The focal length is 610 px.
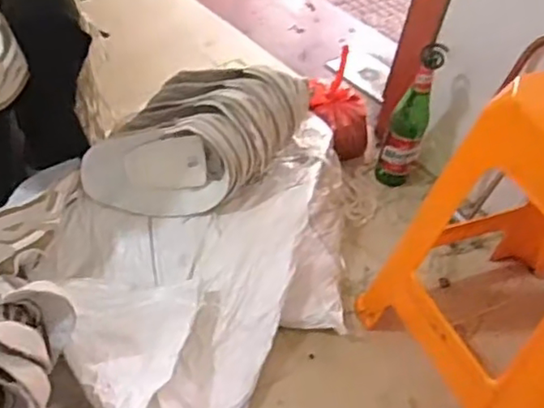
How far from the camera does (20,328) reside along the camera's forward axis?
73.1cm

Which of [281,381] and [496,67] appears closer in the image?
[281,381]

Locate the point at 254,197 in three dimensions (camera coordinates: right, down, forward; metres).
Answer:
(-0.036, -0.008, 1.127)

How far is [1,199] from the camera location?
3.855ft

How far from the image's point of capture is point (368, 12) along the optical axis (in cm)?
207.0

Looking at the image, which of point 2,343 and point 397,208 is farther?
point 397,208

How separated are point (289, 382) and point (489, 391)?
30.5cm

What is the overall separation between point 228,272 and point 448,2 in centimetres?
66.9

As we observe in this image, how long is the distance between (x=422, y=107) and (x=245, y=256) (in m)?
0.492

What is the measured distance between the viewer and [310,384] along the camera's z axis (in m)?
0.971

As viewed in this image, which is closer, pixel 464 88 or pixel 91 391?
pixel 91 391

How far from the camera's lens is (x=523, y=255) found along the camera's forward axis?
122.6cm

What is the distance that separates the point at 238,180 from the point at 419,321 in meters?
0.385

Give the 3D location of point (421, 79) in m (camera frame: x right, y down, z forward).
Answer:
(0.279, -0.228, 1.216)

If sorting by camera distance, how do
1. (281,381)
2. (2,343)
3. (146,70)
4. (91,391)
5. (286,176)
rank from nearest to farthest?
(2,343) → (91,391) → (281,381) → (286,176) → (146,70)

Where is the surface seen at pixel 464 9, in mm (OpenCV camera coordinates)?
(352, -351, 1207)

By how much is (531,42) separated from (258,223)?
0.588 metres

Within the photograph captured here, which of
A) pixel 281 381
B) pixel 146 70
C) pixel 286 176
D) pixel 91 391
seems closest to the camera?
pixel 91 391

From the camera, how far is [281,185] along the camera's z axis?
3.699ft

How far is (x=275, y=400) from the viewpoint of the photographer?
3.081ft

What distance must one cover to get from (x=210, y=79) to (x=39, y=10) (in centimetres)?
32.8

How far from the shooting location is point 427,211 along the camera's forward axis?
2.879 ft

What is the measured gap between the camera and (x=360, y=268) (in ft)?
3.824
